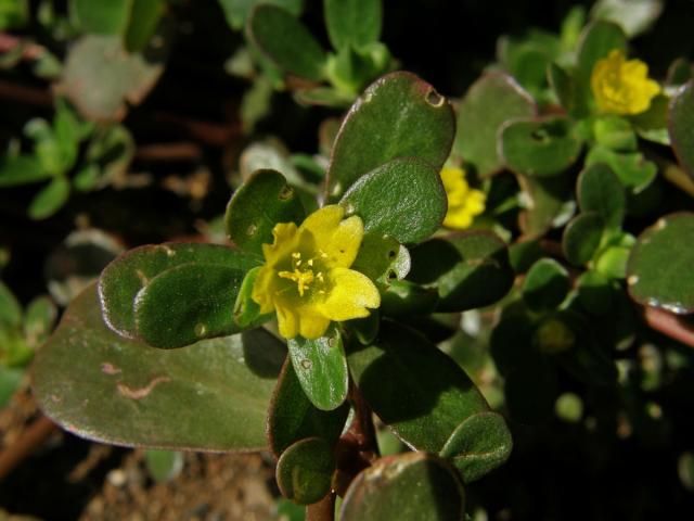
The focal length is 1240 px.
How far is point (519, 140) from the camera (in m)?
0.135
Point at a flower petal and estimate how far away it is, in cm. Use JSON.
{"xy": [349, 295], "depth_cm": 10.8}
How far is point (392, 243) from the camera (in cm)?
10.8
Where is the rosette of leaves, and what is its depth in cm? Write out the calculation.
Position in the image: (298, 372)
Edges: (51, 415), (506, 265)
Size in the image = √((506 - 51)² + (415 - 265)²) = 479 px
Real size ≈ 4.4 cm
Depth = focal length · real size / size in the image = 1240 · 4.4 / 479 = 11.4 cm
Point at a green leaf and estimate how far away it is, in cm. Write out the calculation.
Position in the image: (151, 385)
Edges: (34, 366), (266, 407)
Size in the image = √((266 - 34)² + (407 - 366)²) = 236 px
Real size ≈ 2.3 cm
Depth = focal length · real size / size in the image = 1240 · 2.3 / 236 = 12.1 cm
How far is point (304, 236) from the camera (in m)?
0.109
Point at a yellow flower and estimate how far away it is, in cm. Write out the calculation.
Position in the image: (315, 275)
Edges: (290, 338), (341, 206)
Size in the image = √((341 - 290)² + (338 - 206)²) = 142 px
Real size ≈ 1.2 cm
Depth = focal length · real size / size in the image = 1240 · 1.2 / 142 = 10.5 cm
